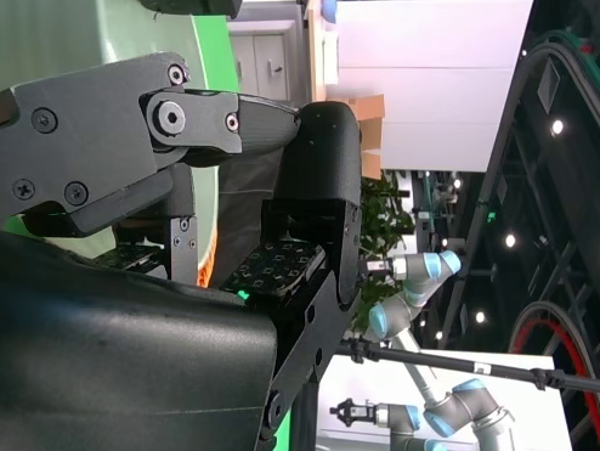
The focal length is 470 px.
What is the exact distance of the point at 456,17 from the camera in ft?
7.756

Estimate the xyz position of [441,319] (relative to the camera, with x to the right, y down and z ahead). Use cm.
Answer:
(171.9, 113.7, 584.3)

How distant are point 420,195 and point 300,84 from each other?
425.5 cm

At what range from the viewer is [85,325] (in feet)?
0.257

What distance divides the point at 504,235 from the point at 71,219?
6.306 meters

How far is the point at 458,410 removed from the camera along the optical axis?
1.665 m

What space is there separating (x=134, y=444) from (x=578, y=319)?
199.64 inches

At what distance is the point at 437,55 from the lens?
99.28 inches

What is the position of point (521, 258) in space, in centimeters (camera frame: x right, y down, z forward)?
(266.5, 39.2, 577.0)

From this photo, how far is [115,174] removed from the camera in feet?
0.373

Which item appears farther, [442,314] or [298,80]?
[442,314]

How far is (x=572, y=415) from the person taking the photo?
4.338 meters

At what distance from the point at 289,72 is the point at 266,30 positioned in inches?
9.16

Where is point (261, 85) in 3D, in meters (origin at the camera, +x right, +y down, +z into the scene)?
(-0.198, -0.717, 2.396)

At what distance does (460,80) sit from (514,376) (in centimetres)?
206.8

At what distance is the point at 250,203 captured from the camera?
124.3 cm

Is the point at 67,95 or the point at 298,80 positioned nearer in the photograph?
the point at 67,95

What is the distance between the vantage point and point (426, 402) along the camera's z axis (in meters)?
1.703

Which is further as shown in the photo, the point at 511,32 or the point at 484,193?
the point at 484,193

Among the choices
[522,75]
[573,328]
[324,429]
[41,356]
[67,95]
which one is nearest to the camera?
[41,356]

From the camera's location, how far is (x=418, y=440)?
4.616 ft

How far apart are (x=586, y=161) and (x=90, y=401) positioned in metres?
4.952

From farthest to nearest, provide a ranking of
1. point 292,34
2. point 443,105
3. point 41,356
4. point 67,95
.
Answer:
point 443,105 > point 292,34 > point 67,95 > point 41,356
